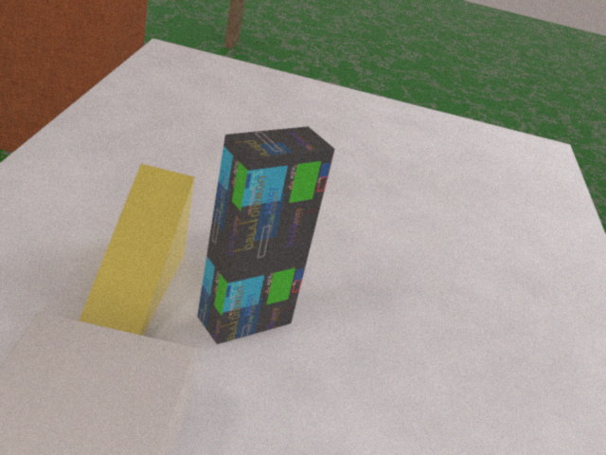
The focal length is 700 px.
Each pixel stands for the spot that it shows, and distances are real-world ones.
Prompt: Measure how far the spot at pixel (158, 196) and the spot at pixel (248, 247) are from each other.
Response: About 10.7 cm

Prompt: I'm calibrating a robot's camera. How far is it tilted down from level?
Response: About 32°

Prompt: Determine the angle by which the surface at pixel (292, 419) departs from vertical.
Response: About 90°

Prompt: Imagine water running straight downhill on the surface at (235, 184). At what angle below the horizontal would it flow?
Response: About 90°

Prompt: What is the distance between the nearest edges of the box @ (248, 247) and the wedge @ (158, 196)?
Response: About 3.0 cm

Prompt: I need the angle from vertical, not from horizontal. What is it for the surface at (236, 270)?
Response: About 0°

